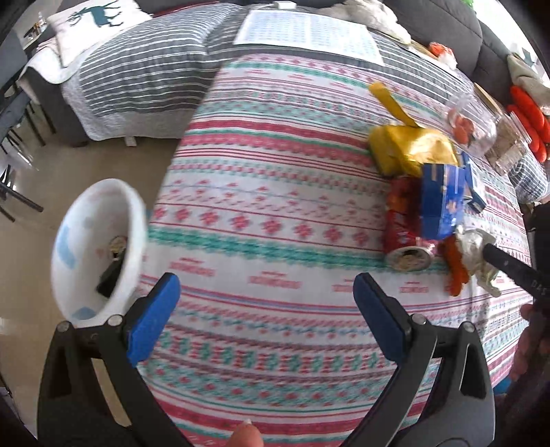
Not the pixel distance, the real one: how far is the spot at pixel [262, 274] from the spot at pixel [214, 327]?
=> 2.3 inches
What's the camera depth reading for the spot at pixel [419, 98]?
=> 11.8 inches
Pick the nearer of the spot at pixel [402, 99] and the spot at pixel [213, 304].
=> the spot at pixel [213, 304]
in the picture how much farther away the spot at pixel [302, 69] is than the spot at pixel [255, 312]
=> 5.6 inches
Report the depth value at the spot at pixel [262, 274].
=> 6.7 inches
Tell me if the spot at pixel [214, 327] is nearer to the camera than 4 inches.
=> nope
